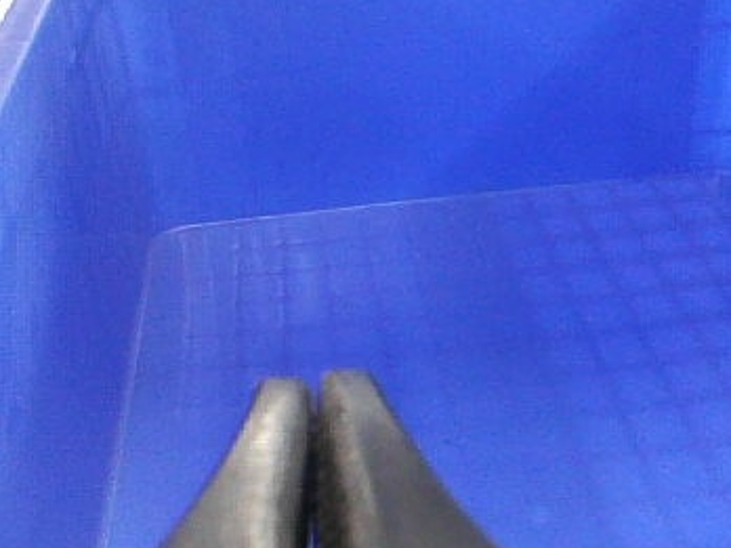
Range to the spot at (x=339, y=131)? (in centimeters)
49.9 centimeters from the camera.
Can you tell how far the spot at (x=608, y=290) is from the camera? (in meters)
The spot at (x=608, y=290) sits about 0.471 meters away.
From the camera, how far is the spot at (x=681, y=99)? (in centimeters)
Its depth is about 50.0 centimeters.
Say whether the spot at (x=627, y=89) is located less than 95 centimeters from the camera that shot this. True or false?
true
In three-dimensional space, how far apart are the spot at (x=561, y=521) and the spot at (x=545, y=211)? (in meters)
Approximately 0.195 meters.
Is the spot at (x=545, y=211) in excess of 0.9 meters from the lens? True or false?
false
